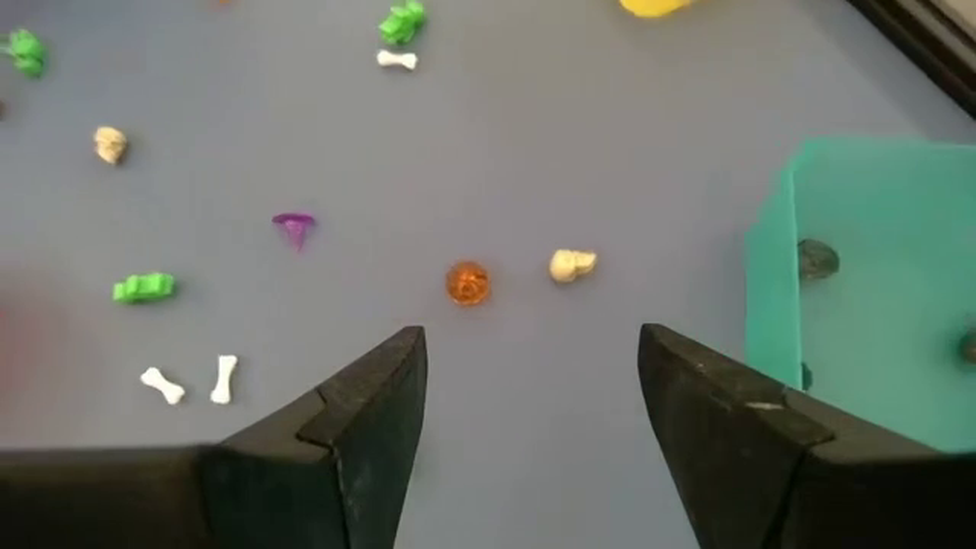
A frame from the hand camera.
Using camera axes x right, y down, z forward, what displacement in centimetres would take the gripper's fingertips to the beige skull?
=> 3.2, -2.1, 14.4
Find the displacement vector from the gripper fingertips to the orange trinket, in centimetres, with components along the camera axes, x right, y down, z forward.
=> -2.0, -1.3, 15.0
